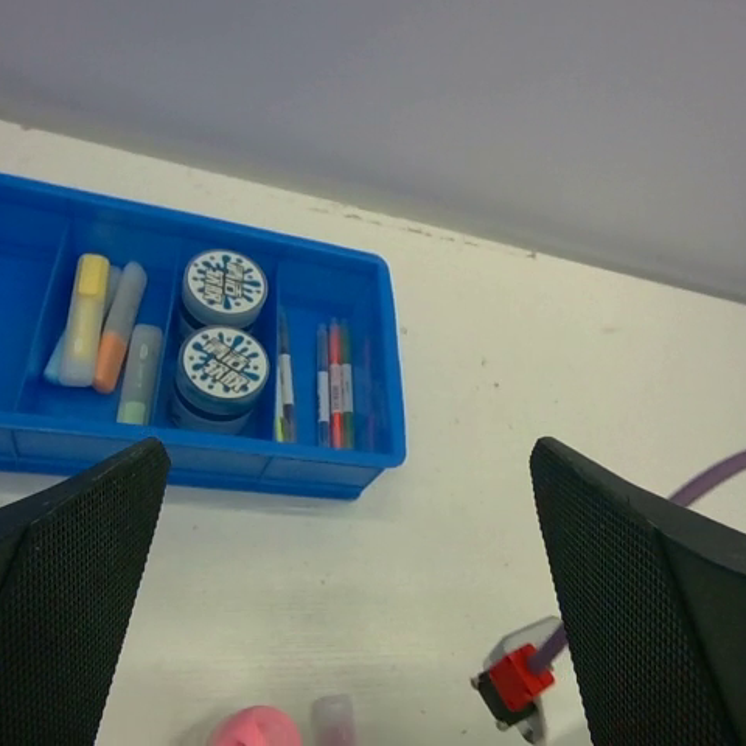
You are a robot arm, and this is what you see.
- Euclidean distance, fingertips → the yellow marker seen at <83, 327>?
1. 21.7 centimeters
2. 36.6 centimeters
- 2
